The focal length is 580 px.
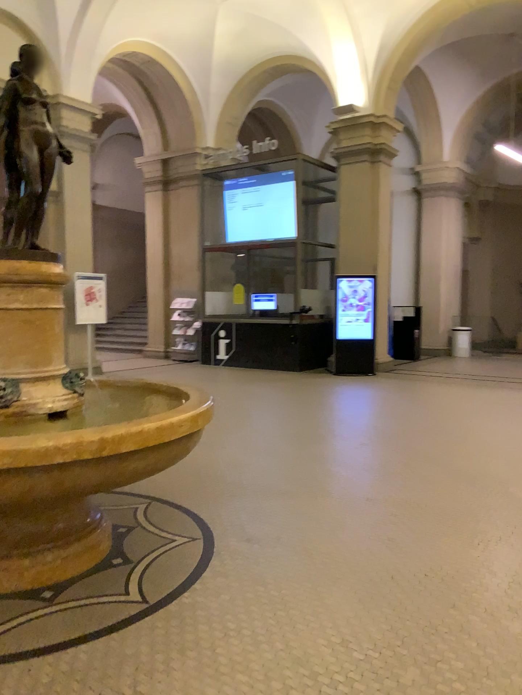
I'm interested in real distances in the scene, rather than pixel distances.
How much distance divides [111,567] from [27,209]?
1.82m

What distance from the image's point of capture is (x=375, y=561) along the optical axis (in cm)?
284

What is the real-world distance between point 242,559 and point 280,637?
0.69 metres

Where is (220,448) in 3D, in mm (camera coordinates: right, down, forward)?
(-340, 927, 4938)

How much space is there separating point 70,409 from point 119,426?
55 centimetres

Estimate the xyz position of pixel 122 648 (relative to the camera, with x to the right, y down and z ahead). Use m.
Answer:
(-0.51, 1.15, 2.14)

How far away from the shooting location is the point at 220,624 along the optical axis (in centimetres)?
230

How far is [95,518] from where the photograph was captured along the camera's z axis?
297cm

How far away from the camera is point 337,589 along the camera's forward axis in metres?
2.58

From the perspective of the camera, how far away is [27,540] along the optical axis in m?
2.67

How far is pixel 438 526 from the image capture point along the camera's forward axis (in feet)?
10.7

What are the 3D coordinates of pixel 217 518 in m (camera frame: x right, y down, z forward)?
(-0.25, 1.06, 3.43)

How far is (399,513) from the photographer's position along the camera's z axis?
3490 mm

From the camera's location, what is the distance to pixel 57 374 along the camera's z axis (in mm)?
2904

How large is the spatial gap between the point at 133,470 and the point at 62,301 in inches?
39.1

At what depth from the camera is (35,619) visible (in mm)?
2346

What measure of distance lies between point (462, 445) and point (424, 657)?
3.09m

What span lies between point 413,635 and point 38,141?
2.78m
